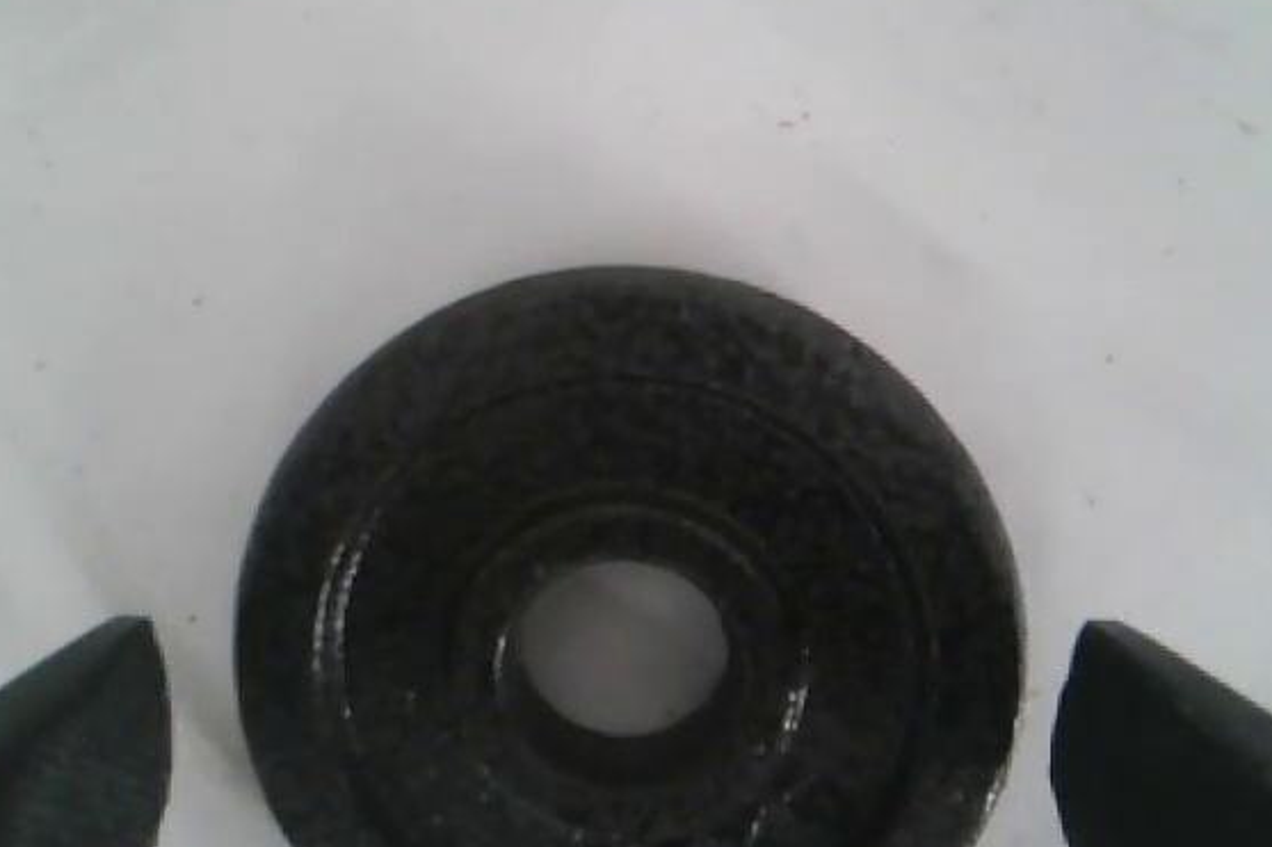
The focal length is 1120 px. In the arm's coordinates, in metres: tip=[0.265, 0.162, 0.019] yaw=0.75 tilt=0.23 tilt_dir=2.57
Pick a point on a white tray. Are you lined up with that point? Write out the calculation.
White tray: at (588, 83)
Going straight down, the gripper lands at: (628, 625)
Error right in the image ≈ -0.006 m
Error up in the image ≈ 0.067 m
Image right, in the arm's axes = (cos(yaw), sin(yaw)) = (cos(0.75), sin(0.75)) = (0.732, 0.682)
Image up, in the arm's axes = (-sin(yaw), cos(yaw)) = (-0.682, 0.732)
Move = error right · image right + error up · image up = -0.006 · (0.732, 0.682) + 0.067 · (-0.682, 0.732) = (-0.050, 0.045) m
Target = tip + move = (0.265, 0.162) + (-0.050, 0.045) = (0.215, 0.207) m
Length of the move = √((-0.050)² + 0.045²) = 0.067 m
Lined up (within 0.02 m)? 0.067 ≥ 0.02, so no
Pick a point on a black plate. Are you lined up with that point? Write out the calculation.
Black plate: at (859, 560)
Going straight down, the gripper lands at: (628, 625)
Error right in the image ≈ 0.027 m
Error up in the image ≈ 0.013 m
Image right, in the arm's axes = (cos(yaw), sin(yaw)) = (cos(0.75), sin(0.75)) = (0.732, 0.682)
Image up, in the arm's axes = (-sin(yaw), cos(yaw)) = (-0.682, 0.732)
Move = error right · image right + error up · image up = 0.027 · (0.732, 0.682) + 0.013 · (-0.682, 0.732) = (0.011, 0.028) m
Target = tip + move = (0.265, 0.162) + (0.011, 0.028) = (0.276, 0.190) m
Length of the move = √(0.011² + 0.028²) = 0.030 m
Lined up (within 0.02 m)? 0.030 ≥ 0.02, so no
